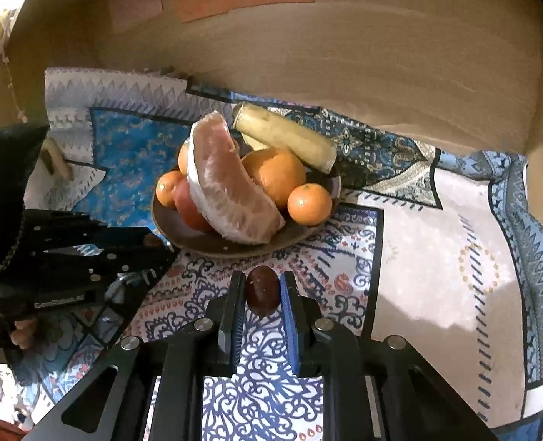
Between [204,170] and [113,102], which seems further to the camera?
[113,102]

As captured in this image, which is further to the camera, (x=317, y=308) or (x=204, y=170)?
(x=204, y=170)

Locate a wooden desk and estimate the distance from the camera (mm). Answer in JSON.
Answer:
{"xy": [382, 63], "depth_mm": 214}

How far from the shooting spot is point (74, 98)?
21.1cm

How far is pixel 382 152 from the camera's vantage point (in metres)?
0.272

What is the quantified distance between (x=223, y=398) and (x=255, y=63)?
36.4 cm

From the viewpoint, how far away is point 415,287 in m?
0.154

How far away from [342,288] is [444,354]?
0.096 meters

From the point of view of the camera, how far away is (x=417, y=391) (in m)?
0.049

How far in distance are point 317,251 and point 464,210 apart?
0.190 m

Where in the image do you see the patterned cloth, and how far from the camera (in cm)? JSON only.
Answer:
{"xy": [267, 398], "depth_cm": 11.1}

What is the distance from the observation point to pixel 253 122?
0.214 m

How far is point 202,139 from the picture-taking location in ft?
0.534

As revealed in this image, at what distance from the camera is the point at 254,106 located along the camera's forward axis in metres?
0.217

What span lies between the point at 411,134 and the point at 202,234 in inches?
11.12

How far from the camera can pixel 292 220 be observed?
0.650 ft

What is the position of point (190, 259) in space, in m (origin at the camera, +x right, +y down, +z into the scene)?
(-0.070, 0.034, 0.196)

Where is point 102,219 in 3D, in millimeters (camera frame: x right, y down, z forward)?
(-213, -1, 244)

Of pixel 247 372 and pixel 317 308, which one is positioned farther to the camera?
pixel 247 372
